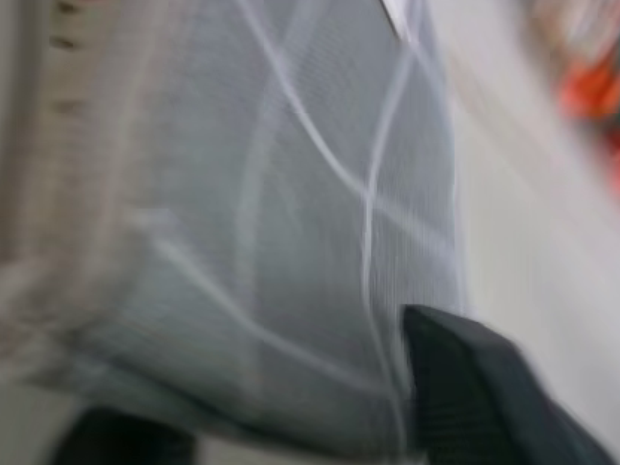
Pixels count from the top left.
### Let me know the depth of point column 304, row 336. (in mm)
Its depth is about 84 mm.

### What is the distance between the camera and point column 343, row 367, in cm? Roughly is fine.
The depth is 9 cm.

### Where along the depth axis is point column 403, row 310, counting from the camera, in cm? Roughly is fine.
Its depth is about 9 cm.

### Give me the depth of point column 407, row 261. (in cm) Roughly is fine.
The depth is 12 cm.

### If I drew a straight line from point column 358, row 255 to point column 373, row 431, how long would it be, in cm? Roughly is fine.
Approximately 3 cm.

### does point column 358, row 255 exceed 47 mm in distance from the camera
yes

